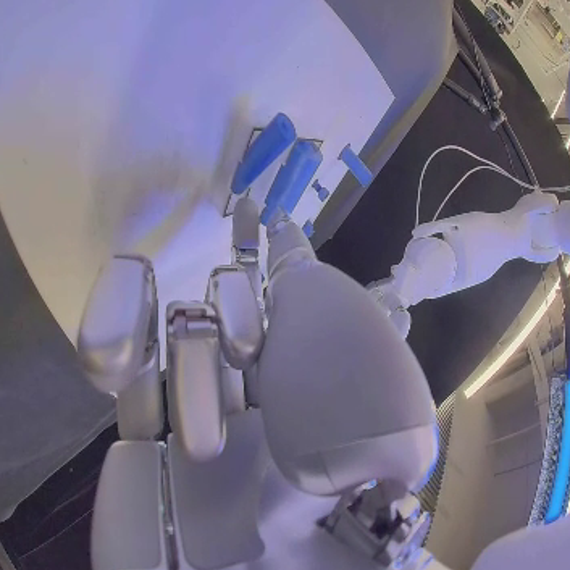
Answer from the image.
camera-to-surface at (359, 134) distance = 25 cm
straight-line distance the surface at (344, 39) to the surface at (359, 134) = 15 cm
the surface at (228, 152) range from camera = 11 cm
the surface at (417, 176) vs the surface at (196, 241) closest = The surface at (196, 241)
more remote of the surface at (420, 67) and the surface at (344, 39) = The surface at (420, 67)
